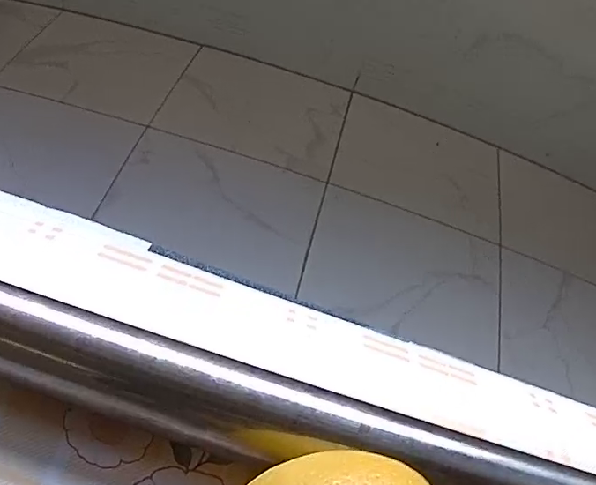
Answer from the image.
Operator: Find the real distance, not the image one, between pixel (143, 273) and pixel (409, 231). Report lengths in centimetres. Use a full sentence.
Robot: Measured point to point, pixel (143, 273) and pixel (409, 231) are 82.0 cm apart.
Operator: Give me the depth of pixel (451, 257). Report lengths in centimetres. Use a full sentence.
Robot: Measured from the camera, pixel (451, 257) is 100.8 cm away.
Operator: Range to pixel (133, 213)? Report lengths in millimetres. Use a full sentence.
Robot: Measured from the camera, pixel (133, 213) is 911 mm away.
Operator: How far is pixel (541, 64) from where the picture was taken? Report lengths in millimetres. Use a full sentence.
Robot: Pixel (541, 64) lies at roughly 1091 mm from the camera.
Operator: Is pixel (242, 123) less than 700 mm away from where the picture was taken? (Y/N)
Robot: N
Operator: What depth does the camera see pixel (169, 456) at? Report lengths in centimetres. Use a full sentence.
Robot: Pixel (169, 456) appears at a camera distance of 18.3 cm.
